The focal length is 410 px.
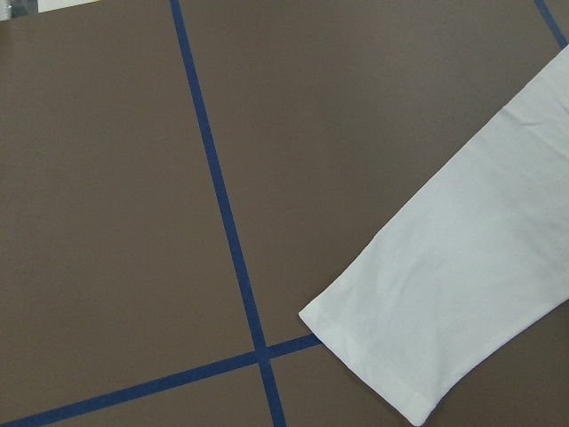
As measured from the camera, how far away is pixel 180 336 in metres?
0.343

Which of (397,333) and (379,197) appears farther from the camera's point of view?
(379,197)

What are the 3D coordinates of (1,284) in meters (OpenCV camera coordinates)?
(-0.240, 0.058, 0.349)

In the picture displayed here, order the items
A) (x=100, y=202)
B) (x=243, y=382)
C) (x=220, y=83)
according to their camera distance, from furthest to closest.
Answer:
(x=220, y=83) → (x=100, y=202) → (x=243, y=382)

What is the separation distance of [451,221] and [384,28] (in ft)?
0.713

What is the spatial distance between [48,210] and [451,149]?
37.8 centimetres

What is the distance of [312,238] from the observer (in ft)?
1.216

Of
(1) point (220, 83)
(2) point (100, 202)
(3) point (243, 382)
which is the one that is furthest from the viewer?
(1) point (220, 83)

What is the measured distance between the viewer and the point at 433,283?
0.362m

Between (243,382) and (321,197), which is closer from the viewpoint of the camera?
(243,382)

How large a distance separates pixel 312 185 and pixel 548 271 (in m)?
0.225

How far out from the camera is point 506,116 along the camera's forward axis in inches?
16.33

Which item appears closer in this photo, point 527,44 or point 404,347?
point 404,347

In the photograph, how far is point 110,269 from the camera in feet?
1.168

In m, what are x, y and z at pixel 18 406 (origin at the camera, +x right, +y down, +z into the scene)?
(-0.210, 0.150, 0.323)

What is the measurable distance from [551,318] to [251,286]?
10.33 inches

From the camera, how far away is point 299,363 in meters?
0.341

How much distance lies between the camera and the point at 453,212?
0.382 metres

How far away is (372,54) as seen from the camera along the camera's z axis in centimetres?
42.9

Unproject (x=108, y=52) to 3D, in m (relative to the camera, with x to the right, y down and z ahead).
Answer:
(-0.178, -0.166, 0.417)

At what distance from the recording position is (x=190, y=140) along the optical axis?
0.393 metres

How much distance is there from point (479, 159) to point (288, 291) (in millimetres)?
224

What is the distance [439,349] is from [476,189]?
0.500 ft
